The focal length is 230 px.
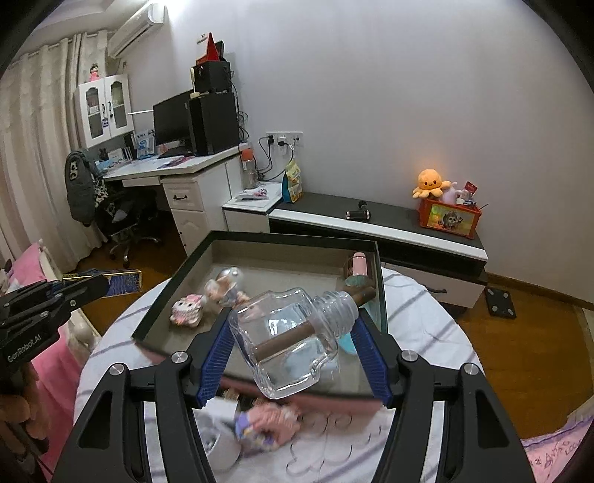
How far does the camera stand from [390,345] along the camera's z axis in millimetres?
79

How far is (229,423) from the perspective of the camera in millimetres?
162

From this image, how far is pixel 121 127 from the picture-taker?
5.086ft

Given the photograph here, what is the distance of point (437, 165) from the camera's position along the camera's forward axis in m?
1.008

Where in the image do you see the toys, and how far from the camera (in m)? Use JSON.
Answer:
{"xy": [188, 307], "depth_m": 0.280}

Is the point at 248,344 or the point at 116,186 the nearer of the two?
the point at 248,344

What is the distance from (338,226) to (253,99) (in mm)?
964

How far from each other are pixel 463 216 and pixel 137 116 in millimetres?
2789

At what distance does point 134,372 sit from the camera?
0.206 feet

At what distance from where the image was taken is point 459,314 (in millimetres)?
1035

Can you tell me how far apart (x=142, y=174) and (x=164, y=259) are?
28.01 inches

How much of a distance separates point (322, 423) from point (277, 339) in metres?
0.158

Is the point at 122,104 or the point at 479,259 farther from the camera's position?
the point at 122,104

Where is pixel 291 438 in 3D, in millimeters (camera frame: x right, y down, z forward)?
(-1, 180, 171)

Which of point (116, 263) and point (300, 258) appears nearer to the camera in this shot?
point (300, 258)

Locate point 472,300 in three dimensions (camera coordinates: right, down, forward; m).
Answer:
(0.983, 0.249, 0.945)

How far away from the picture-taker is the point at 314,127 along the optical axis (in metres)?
1.175

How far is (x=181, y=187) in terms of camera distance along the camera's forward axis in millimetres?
1094
